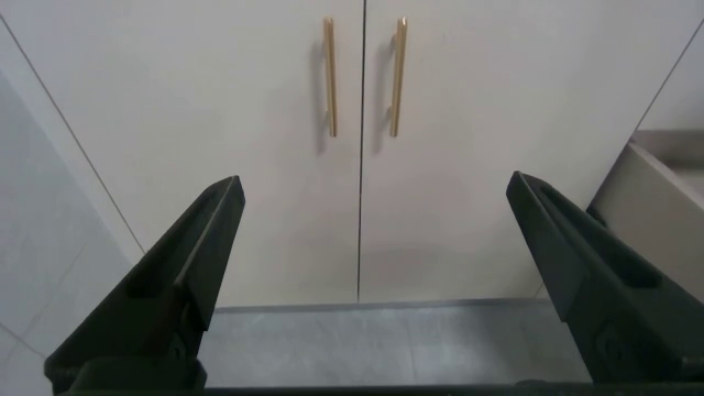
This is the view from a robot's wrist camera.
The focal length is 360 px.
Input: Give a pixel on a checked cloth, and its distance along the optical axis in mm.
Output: not visible
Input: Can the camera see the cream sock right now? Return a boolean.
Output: false
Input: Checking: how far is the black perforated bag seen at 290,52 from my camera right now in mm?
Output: not in view
